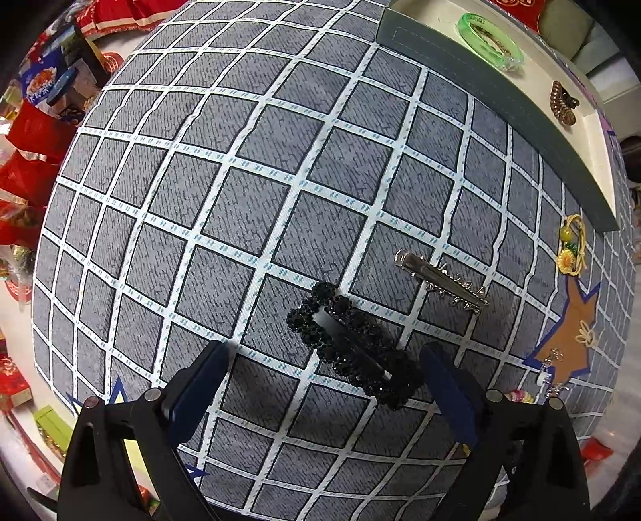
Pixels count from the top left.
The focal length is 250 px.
Do you know how wide the black beaded hair clip located at (343, 337) is? Report lengths in inches. Tell me briefly.
Answer: 1 in
